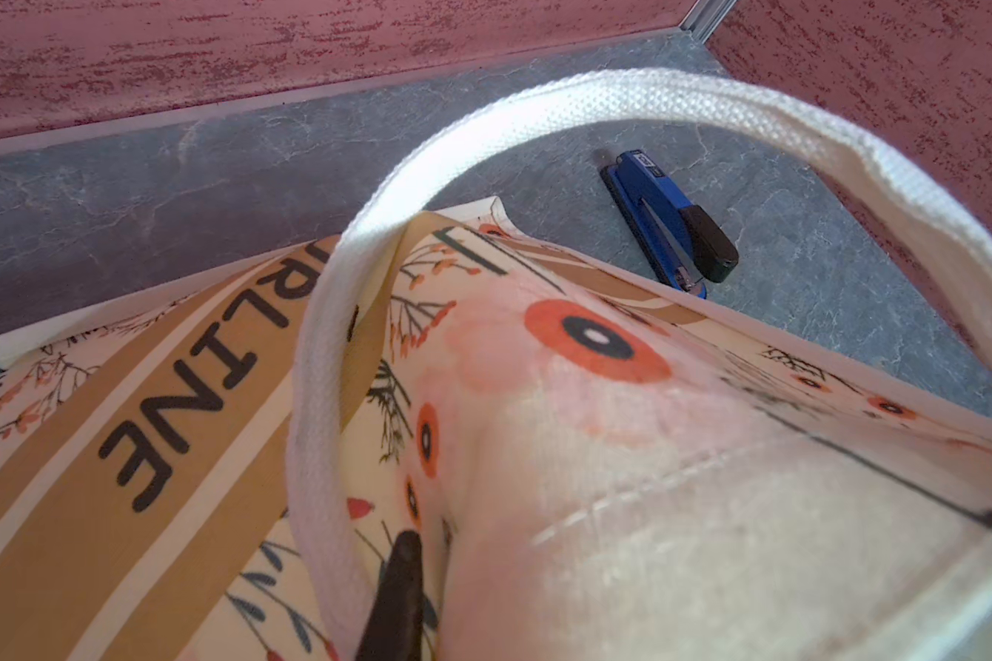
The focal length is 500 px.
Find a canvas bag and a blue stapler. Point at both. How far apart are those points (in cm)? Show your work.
Canvas bag: at (719, 527), depth ≈ 6.3 cm
Blue stapler: at (690, 252), depth ≈ 44.6 cm
Difference across the image ≈ 19.7 cm
Depth difference = 44.6 - 6.3 = 38.3 cm
Distance = sqrt(difference across the image^2 + depth difference^2) = sqrt(19.7^2 + 38.3^2) = 43.1 cm
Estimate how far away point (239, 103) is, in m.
0.435
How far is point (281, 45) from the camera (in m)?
0.438
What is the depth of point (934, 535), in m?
0.063
